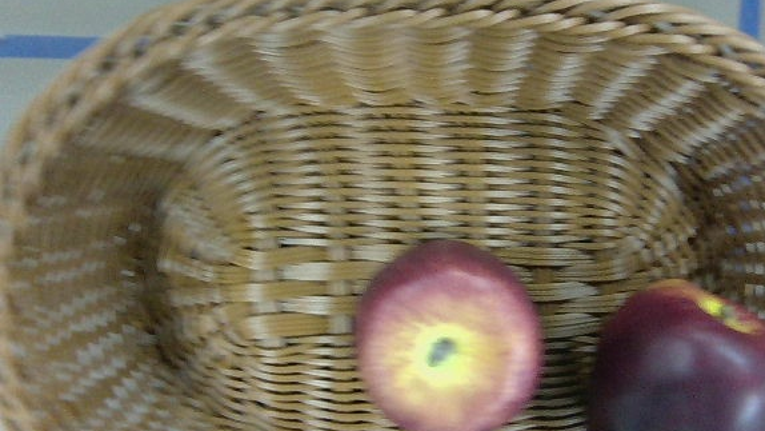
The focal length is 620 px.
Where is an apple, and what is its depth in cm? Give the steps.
Location: (448, 332)
Opposite edges: (391, 263), (504, 422)
Span in the image = sqrt((504 - 391)^2 + (422 - 263)^2) = 195 px
Physical span: about 7.3 cm
Distance = focal length * physical span / span in the image = 620 * 7.3 / 195 = 23.2 cm
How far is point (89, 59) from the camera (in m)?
0.21
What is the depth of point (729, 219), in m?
0.29
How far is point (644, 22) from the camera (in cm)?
22.4
